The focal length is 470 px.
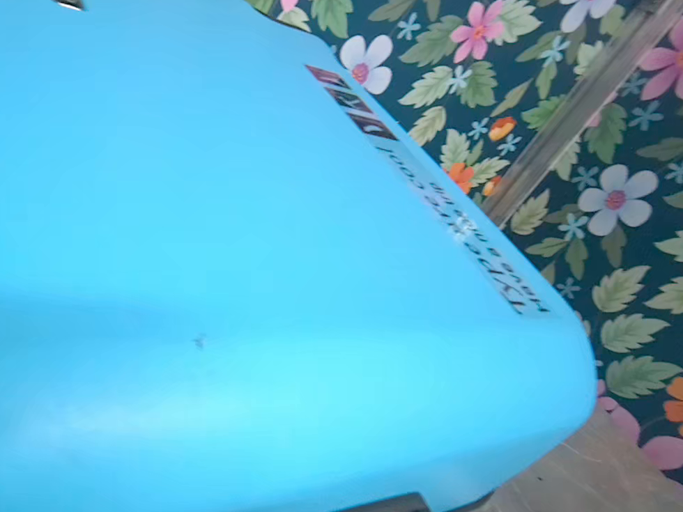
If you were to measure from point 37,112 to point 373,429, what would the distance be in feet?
0.458

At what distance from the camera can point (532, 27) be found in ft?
2.256

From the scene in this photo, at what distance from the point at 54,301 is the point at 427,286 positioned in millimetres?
133

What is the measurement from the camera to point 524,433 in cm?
19.2

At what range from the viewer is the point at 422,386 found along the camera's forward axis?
0.153 meters

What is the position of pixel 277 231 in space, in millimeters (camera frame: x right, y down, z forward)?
(-23, -7, 160)

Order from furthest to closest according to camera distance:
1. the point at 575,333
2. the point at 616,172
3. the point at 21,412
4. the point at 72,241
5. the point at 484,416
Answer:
the point at 616,172 > the point at 575,333 > the point at 484,416 > the point at 72,241 > the point at 21,412

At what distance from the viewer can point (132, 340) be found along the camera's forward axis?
9.8 centimetres

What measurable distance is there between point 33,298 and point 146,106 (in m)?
0.105

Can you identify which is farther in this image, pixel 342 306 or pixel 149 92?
pixel 149 92

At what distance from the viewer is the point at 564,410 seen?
0.688 ft

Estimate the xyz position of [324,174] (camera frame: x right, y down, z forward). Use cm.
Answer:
(-1.0, -3.2, 21.2)

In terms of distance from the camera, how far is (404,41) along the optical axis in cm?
61.9

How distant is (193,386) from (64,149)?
8.4 cm

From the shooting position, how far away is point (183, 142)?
17.0 centimetres

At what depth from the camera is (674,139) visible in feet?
2.318

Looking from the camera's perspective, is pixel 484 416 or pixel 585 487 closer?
pixel 484 416

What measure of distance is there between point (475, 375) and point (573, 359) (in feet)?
0.213

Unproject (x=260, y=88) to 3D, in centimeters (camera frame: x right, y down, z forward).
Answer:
(-4.4, -8.0, 24.9)

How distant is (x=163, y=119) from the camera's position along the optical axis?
0.174 metres

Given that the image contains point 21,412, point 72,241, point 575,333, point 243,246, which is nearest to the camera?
point 21,412

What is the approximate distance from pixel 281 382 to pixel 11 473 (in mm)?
65

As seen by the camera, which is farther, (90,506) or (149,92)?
(149,92)
